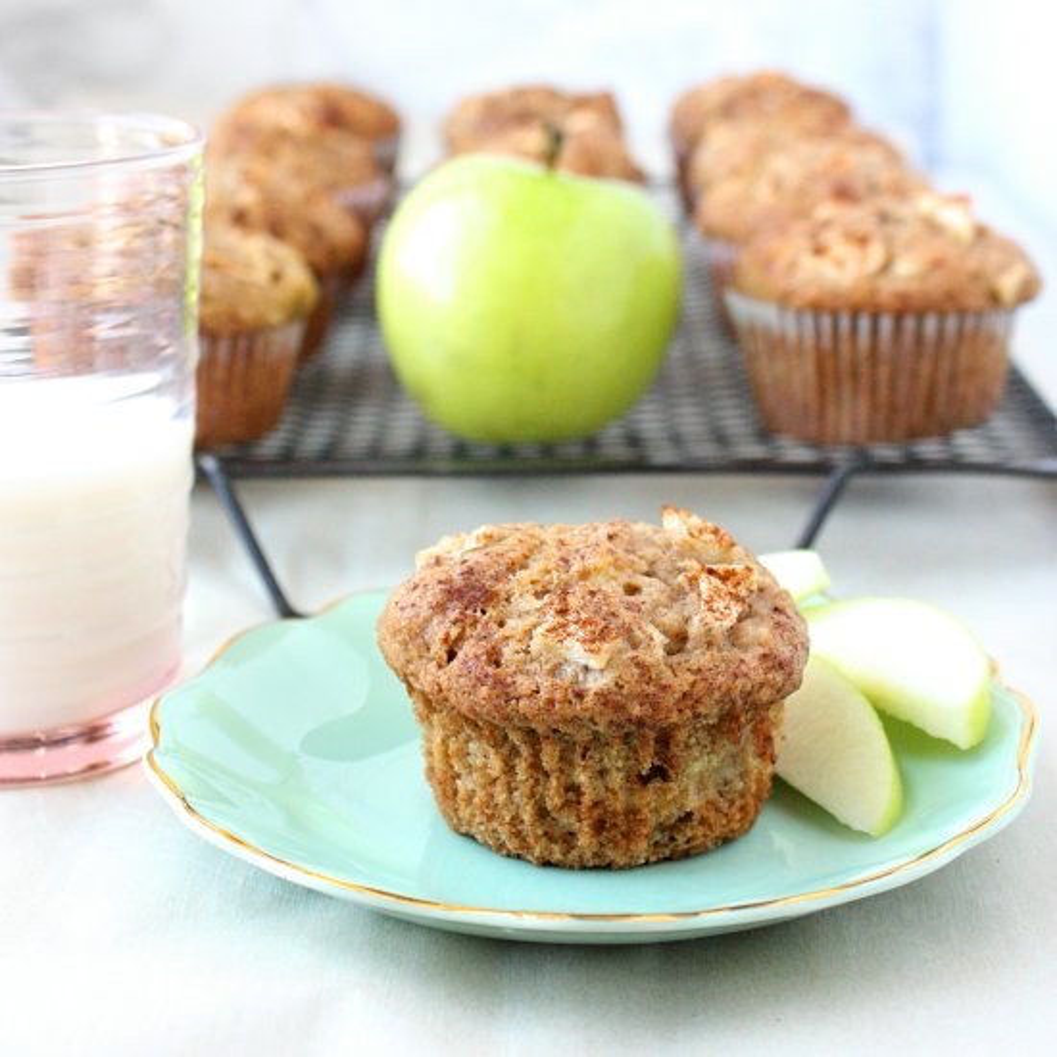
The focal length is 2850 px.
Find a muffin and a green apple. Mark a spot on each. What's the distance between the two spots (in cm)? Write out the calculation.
Muffin: at (594, 685), depth ~ 49.7 cm
Green apple: at (527, 296), depth ~ 73.5 cm
Gap across the image ~ 8.8 cm
Depth gap = 73.5 - 49.7 = 23.8 cm
Distance = sqrt(gap across the image**2 + depth gap**2) = sqrt(8.8**2 + 23.8**2) = 25.4 cm
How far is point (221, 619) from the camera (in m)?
0.66
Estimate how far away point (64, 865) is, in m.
0.54
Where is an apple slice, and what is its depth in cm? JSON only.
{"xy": [908, 663], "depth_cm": 54.9}
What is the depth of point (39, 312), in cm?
53.5
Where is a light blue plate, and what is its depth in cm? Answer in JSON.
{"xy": [387, 840], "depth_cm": 52.3}
